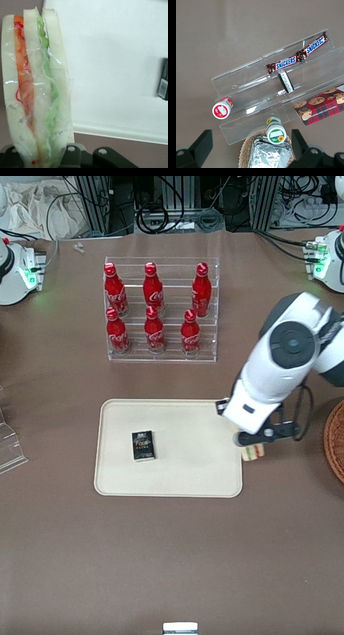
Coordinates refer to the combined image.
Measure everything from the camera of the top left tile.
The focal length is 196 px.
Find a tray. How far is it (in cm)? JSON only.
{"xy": [120, 61], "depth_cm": 33.6}
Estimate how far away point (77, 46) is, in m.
0.323
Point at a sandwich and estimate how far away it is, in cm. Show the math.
Location: (34, 91)
Opposite edges: (4, 97), (68, 89)
Apparent size = √((68 − 4)² + (97 − 89)²) = 64 px
Real size ≈ 4.2 cm
Distance = focal length × real size ÷ apparent size = 196 × 4.2 ÷ 64 = 12.9 cm
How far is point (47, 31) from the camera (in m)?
0.149
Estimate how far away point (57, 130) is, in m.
0.116
